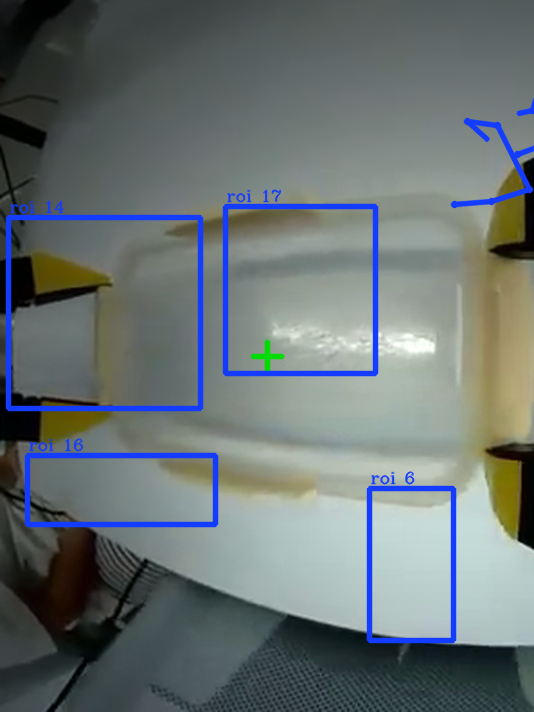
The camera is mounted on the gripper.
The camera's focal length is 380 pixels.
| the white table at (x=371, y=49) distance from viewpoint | 0.196 m |
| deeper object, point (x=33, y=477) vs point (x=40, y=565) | point (x=40, y=565) |
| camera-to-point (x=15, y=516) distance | 0.583 m |
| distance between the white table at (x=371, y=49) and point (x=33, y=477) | 0.555 m |
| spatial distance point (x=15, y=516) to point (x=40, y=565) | 0.111 m |
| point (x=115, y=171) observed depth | 0.311 m |
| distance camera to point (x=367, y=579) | 0.203 m |
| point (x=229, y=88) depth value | 0.251 m |
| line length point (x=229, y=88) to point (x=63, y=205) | 0.225 m |
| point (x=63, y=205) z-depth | 0.357 m |
